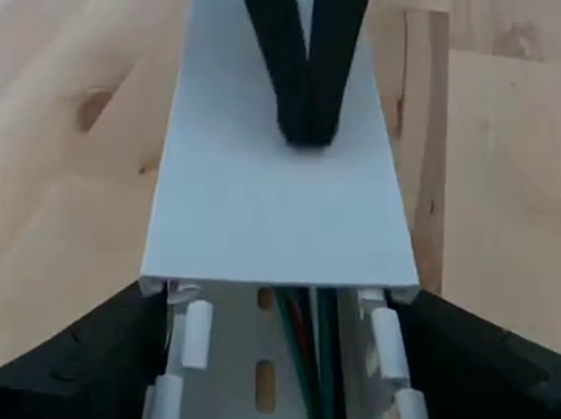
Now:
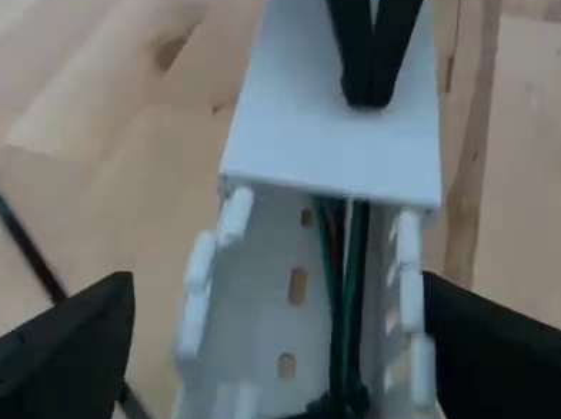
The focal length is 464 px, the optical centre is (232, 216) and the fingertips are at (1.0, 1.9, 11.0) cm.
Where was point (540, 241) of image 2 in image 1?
[511, 306]
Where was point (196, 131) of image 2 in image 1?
[120, 198]
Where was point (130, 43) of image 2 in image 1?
[49, 99]
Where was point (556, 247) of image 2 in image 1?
[529, 312]
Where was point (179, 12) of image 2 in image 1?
[104, 62]
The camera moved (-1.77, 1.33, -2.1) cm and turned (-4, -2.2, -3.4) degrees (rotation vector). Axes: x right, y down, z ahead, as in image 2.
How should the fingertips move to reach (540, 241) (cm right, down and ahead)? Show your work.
Match in image 1: (511, 306)
Lens distortion: small
With the camera's turn undone = (511, 306) rotated by (4, 2.2, 3.4) degrees = (527, 292)
Parallax in y = 292 − 241 = 51 px
Pixels from centre = 292 − 216 = 76 px
Depth = (focal length × move down − pixels from centre × move ahead) ÷ parallax = (464 × 1.33 − 76 × (-2.1)) ÷ 51 = (617.12 − (-159.6)) ÷ 51 = 776.72 ÷ 51 = 15.2 cm
Right of the camera = (x − centre x) × depth ÷ focal length = (540 − 232) × 15.2 ÷ 464 = 10.1 cm
Down from the camera = (y − centre y) × depth ÷ focal length = (241 − 216) × 15.2 ÷ 464 = 0.8 cm
Offset = (right, down, depth) − fingertips = (10.1, 0.8, 15.2) − (1.0, 1.9, 11.0) = (9.1, -1.1, 4.2) cm
Would closing now pinch that exact spot? no
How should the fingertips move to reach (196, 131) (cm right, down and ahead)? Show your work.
Match in image 1: (120, 198)
Lens distortion: small
With the camera's turn undone = (120, 198) rotated by (4, 2.2, 3.4) degrees = (140, 160)
Parallax in x = 140 − 196 = -56 px
Pixels from centre = 140 − 232 = -92 px
Depth = (focal length × move right − pixels from centre × move ahead) ÷ parallax = (464 × (-1.77) − (-92) × (-2.1)) ÷ (-56) = (-821.28 − 193.2) ÷ (-56) = -1014.48 ÷ (-56) = 18.1 cm
Right of the camera = (x − centre x) × depth ÷ focal length = (196 − 232) × 18.1 ÷ 464 = -1.4 cm
Down from the camera = (y − centre y) × depth ÷ focal length = (131 − 216) × 18.1 ÷ 464 = -3.3 cm
Offset = (right, down, depth) − fingertips = (-1.4, -3.3, 18.1) − (1.0, 1.9, 11.0) = (-2.4, -5.2, 7.1) cm
Would closing now pinch that exact spot? no
